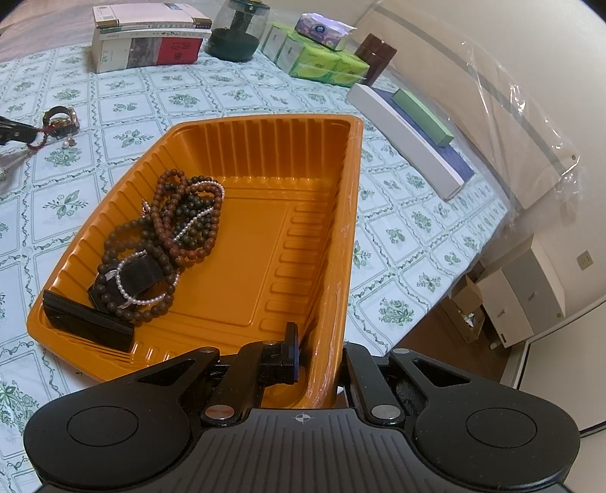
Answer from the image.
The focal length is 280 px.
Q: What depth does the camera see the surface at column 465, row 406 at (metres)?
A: Around 0.050 metres
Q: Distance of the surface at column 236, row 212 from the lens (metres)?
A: Around 0.256 metres
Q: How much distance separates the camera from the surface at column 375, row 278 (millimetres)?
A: Around 344 millimetres
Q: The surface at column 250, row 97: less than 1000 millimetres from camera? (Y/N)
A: Y
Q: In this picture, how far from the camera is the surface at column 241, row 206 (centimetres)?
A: Around 25.9 centimetres
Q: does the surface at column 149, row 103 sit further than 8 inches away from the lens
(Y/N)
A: Y
